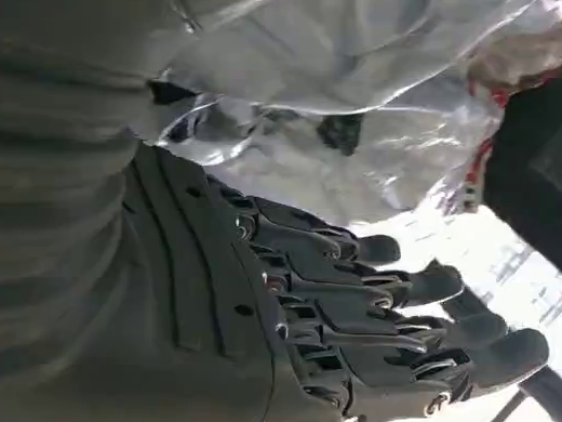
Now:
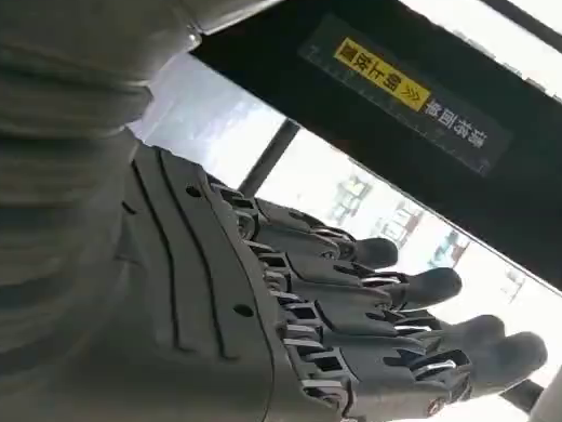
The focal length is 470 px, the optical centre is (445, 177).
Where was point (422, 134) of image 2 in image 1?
out of view
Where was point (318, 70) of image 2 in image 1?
[549, 186]
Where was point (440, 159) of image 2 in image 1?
out of view
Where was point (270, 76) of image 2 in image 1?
[499, 185]
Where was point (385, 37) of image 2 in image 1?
out of view
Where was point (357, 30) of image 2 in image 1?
out of view
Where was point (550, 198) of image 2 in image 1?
out of view
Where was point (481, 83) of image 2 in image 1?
out of view
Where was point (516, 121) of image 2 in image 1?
out of view
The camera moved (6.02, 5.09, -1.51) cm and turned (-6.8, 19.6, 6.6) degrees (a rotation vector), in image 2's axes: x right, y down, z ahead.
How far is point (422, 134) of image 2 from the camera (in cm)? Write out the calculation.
Same point in image 1: out of view, so can't triangulate
Depth by eye ≈ 41.0 cm
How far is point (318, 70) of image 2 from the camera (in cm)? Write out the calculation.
Same point in image 1: (549, 186)
Lens distortion: small
Without the rotation = (549, 186) rotated by (6.8, -19.6, -6.6) degrees = (384, 127)
Shift in x = 384 - 318 = 66 px
Pixels from centre = 384 - 445 = -61 px
Depth = (focal length · move right - pixels from centre · move ahead) / shift = (470 · 6.02 - (-61) · (-1.51)) / 66 = (2829.4 - 92.11) / 66 = 2737.29 / 66 = 41.5 cm
